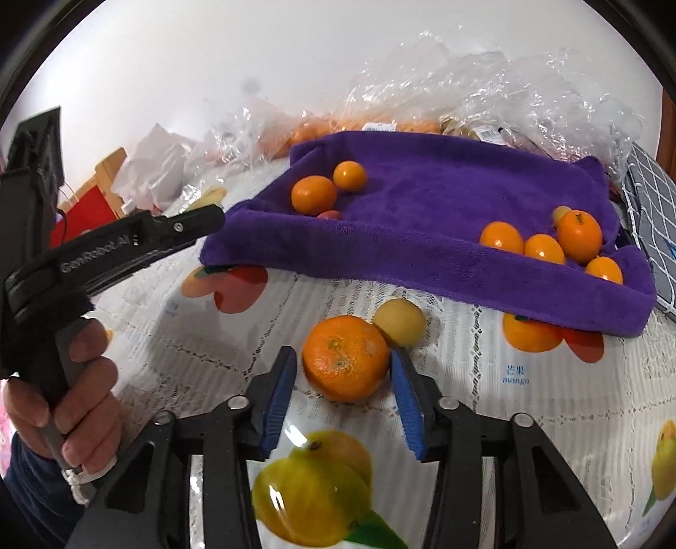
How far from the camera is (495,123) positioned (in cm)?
25.2

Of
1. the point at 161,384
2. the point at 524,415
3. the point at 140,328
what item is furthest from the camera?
the point at 140,328

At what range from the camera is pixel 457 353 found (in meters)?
0.128

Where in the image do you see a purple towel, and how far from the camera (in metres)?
(423, 211), 0.207 metres

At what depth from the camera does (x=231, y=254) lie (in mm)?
200

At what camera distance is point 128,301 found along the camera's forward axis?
0.667ft

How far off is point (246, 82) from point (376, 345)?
1.851 feet

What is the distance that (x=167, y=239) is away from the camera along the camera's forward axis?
11.7cm

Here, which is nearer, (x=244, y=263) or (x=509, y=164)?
(x=244, y=263)

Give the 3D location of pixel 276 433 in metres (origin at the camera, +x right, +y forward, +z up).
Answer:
(-0.022, 0.074, -0.048)

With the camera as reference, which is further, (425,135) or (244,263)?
(425,135)

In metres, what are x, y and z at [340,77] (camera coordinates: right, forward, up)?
(-0.004, 0.350, 0.372)

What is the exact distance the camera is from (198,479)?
9.4 centimetres

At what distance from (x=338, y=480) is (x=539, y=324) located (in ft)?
0.464

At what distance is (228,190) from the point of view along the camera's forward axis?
319 mm

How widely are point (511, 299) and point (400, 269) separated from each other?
0.071 meters

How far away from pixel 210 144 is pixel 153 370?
0.321m

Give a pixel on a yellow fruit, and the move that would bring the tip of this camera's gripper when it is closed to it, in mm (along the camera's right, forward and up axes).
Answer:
(399, 322), offset (27, -3, 19)

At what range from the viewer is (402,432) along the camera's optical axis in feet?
0.349

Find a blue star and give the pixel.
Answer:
(671, 248)
